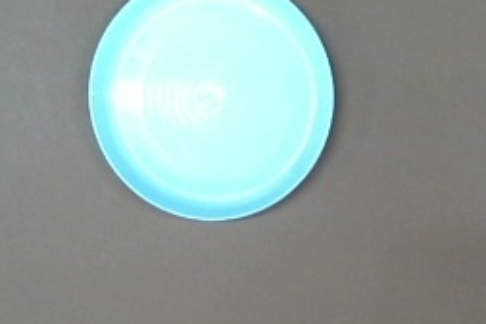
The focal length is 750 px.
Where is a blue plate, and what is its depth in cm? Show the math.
Location: (214, 94)
Edges: (111, 21), (310, 170)
Span in the image = √((310 - 111)² + (170 - 21)²) = 249 px
True span ≈ 18.7 cm
Distance = focal length · true span / span in the image = 750 · 18.7 / 249 = 56.3 cm
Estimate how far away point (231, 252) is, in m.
0.599
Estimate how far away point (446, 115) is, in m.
0.582
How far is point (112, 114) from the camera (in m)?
0.570
